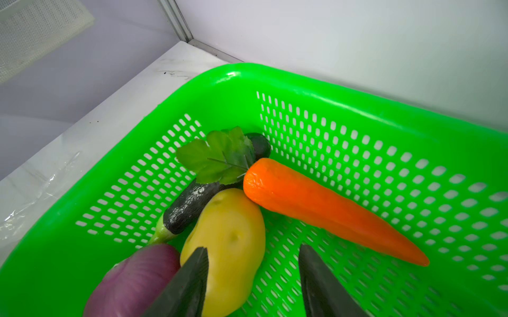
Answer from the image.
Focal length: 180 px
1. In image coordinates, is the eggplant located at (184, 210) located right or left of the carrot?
left
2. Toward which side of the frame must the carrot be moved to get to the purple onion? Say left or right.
left
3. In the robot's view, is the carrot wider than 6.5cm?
no
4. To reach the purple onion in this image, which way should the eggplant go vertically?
down
